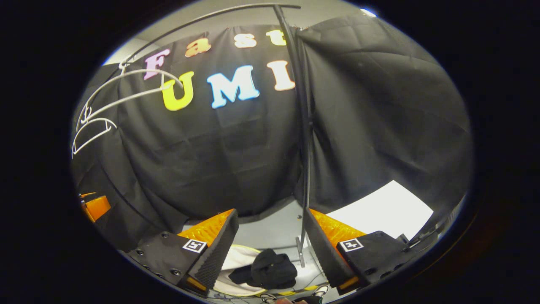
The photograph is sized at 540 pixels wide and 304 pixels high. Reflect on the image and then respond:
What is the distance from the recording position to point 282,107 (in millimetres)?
881

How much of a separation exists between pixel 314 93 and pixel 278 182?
32.41 inches

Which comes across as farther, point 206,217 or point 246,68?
point 206,217

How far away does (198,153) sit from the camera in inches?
33.88

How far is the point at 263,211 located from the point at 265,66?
4.395 ft

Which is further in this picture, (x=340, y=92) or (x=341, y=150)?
(x=341, y=150)

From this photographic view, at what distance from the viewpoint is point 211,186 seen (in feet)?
3.086

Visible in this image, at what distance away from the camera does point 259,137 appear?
0.922m

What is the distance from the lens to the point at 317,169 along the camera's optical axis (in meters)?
1.027

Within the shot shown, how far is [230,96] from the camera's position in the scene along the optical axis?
31.79 inches

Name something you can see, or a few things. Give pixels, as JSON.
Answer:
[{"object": "white board", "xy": [384, 211]}, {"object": "hamper", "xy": [242, 257]}, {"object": "hangers", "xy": [127, 90]}, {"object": "dark clothes", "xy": [270, 267]}]

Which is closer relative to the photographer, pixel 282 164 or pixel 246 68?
pixel 246 68

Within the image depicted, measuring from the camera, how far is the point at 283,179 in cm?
111.1

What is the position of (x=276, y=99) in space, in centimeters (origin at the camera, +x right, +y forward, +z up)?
(3.5, 85.8, 43.4)

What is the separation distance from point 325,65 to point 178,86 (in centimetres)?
105.1

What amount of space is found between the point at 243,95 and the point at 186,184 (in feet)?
2.839

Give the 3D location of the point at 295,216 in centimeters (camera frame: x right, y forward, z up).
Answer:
(20.8, 104.9, -60.6)

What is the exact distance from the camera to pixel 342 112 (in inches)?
27.37
